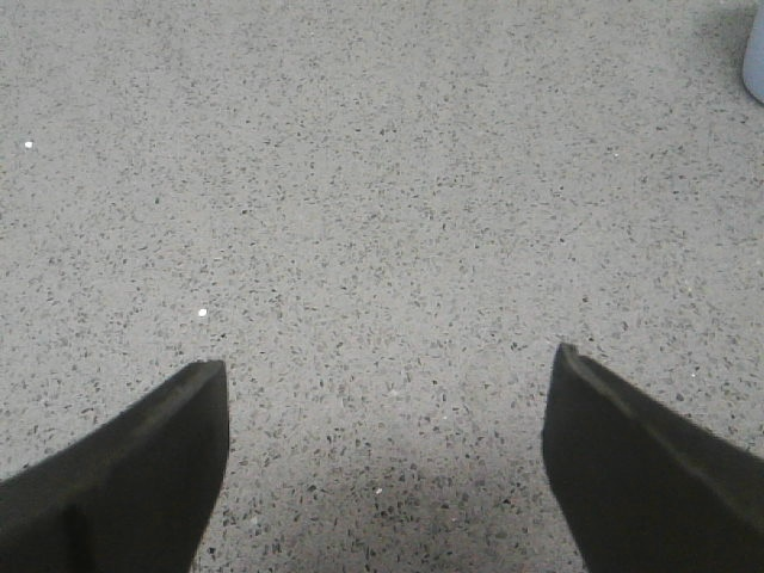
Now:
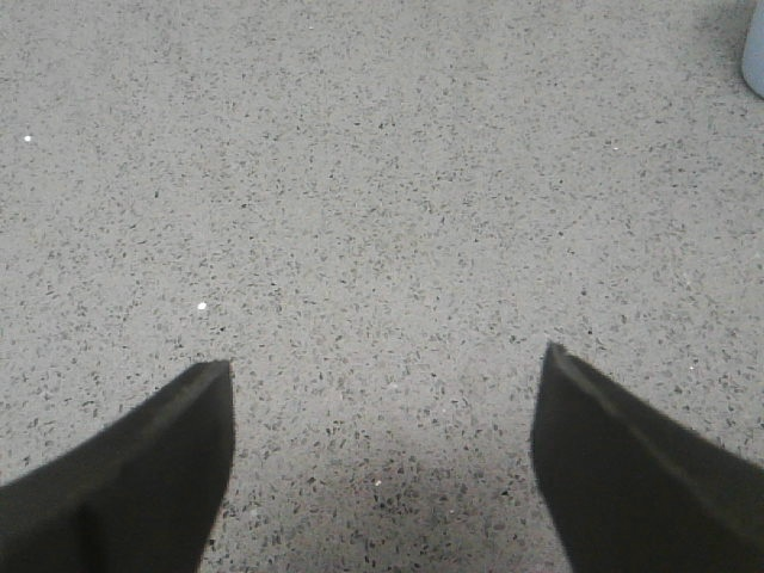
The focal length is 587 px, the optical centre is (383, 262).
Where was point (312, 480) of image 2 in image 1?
[312, 488]
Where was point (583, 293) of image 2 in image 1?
[584, 299]
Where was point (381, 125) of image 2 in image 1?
[382, 132]
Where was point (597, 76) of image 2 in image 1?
[598, 83]
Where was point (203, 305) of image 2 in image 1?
[204, 311]
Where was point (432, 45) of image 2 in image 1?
[433, 52]
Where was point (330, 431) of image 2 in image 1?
[330, 438]
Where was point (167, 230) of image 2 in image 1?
[168, 237]
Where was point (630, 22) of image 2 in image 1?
[631, 28]
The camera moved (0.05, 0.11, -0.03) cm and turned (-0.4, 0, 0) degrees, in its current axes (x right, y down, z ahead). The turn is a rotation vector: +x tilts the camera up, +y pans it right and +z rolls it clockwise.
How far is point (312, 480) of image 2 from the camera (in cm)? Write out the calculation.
Match in image 1: (312, 488)
Lens distortion: small
Corrected for the turn = (312, 488) rotated by (0.4, 0, 0) degrees = (312, 483)
Shift in y = 483 - 480 = 3 px, too small to triangulate
Depth ≈ 23.5 cm
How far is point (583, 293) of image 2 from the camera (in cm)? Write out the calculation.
Match in image 1: (584, 299)
Lens distortion: small
Corrected for the turn = (584, 299) rotated by (0.4, 0, 0) degrees = (584, 295)
Shift in y = 295 - 293 = 2 px, too small to triangulate
Depth ≈ 27.1 cm
